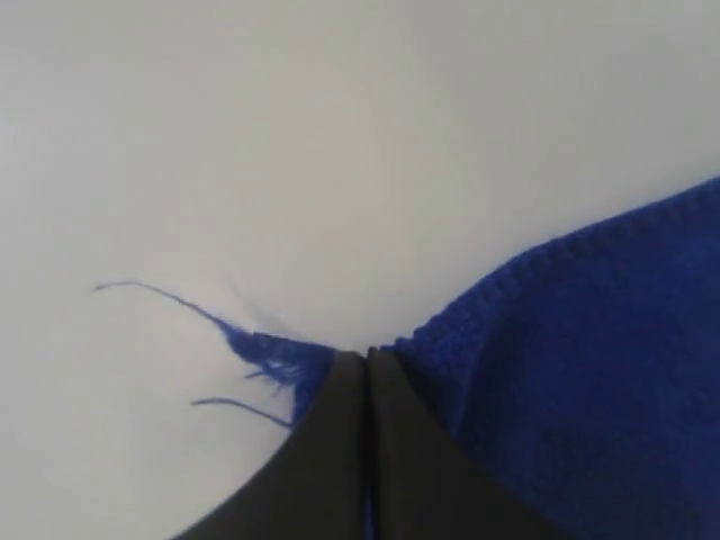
Judge whether the hem @ (540, 257) lies more than 5.6 centimetres away from the camera. Yep
What distance is the surface at (641, 434) from the camera at in centimeters? Answer in a sentence. The camera depth at the surface at (641, 434) is 12.3 centimetres.
Check: the surface at (37, 167) nearer than 30 centimetres to camera? Yep
What depth would a depth sensor at the camera report for the surface at (416, 201) in centimeters? Answer in a sentence. In camera coordinates, the surface at (416, 201) has a depth of 13.8 centimetres.
How far is the surface at (181, 174) from where the picture was taken in centimeters? Answer in a sentence. Measured from the camera, the surface at (181, 174) is 14.3 centimetres away.
What's the z-distance of the surface at (252, 89) from the camera in centimeters? Answer in a sentence. The photo places the surface at (252, 89) at a depth of 14.3 centimetres.
